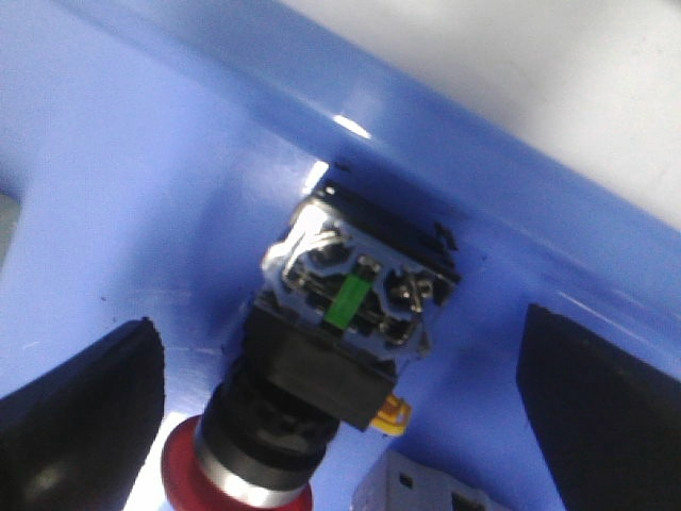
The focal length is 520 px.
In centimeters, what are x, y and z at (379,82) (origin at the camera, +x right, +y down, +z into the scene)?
(0.7, -2.7, 9.5)

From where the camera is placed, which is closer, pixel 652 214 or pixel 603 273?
pixel 603 273

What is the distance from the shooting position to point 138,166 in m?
0.133

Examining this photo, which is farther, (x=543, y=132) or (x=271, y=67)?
(x=543, y=132)

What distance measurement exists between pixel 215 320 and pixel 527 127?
0.305 feet

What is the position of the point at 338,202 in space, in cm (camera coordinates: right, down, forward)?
(-0.1, -0.6, 10.4)

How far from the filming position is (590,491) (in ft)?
0.287

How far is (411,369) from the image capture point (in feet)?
0.454

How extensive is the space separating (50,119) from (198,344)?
0.069m

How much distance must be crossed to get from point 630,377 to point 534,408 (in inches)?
1.26

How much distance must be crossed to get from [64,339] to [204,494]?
0.066 meters

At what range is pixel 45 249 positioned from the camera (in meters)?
0.142

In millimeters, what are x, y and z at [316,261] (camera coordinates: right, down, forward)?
(-5, 6, 103)

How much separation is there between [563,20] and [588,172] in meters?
0.035

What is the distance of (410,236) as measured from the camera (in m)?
0.108

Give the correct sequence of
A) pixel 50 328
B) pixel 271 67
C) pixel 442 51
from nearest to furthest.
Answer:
pixel 271 67, pixel 442 51, pixel 50 328

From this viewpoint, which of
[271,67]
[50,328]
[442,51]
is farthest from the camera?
[50,328]

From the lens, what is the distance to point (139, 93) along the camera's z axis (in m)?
0.128

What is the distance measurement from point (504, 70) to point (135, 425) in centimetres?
10.7

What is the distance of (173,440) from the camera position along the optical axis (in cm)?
12.1

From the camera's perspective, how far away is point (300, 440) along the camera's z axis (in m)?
0.111

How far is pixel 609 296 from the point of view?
0.400ft

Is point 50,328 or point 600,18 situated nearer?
point 600,18
